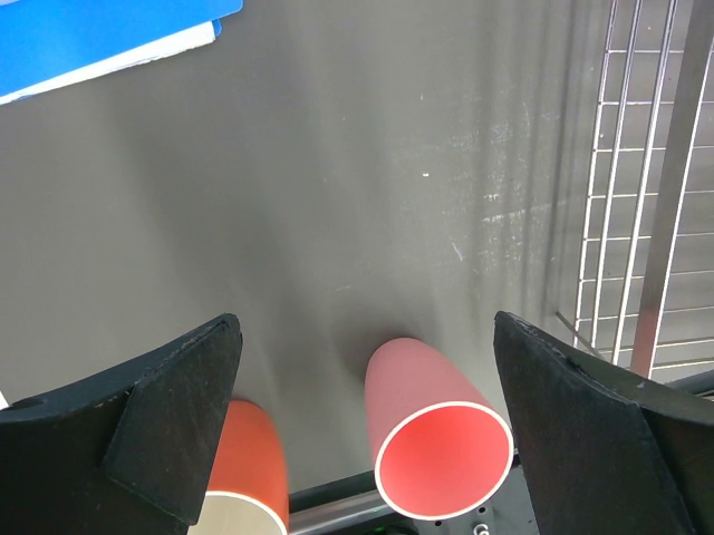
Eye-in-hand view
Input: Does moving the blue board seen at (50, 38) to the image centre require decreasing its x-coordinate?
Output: no
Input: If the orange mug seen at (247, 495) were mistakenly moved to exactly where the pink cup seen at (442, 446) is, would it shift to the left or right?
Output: right
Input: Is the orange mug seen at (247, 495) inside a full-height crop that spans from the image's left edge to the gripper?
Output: yes
